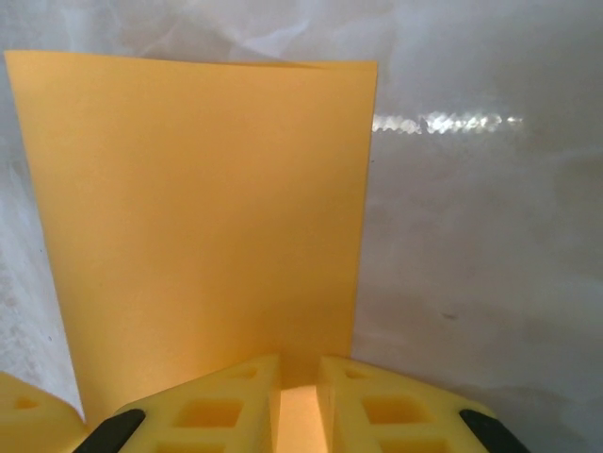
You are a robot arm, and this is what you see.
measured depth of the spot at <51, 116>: 11.1 cm
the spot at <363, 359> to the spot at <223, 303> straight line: 4.0 cm
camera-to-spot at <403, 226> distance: 6.8 cm
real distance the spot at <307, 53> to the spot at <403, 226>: 3.7 cm
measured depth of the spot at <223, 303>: 10.1 cm
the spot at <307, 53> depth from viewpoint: 6.9 cm
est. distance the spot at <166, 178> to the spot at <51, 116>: 4.7 cm
